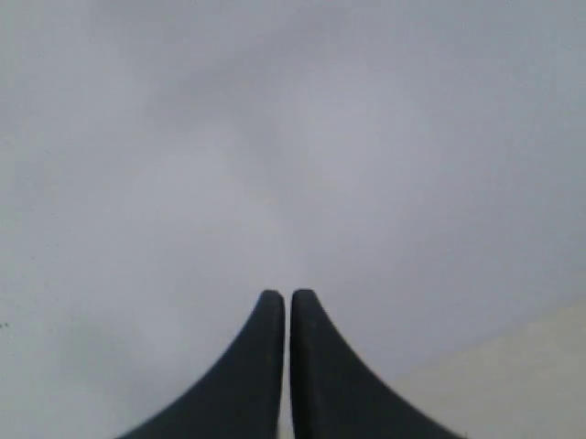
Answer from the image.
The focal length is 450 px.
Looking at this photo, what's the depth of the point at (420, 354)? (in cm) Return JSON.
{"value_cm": 64.8}
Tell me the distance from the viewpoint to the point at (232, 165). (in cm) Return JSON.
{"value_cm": 61.2}
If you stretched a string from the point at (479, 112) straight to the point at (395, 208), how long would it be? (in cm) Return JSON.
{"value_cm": 16.1}
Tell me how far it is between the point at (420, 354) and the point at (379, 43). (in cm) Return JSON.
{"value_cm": 43.1}
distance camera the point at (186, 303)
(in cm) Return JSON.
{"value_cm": 64.8}
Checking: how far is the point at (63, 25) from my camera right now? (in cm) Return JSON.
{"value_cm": 61.3}
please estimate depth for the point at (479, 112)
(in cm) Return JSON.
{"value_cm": 57.6}
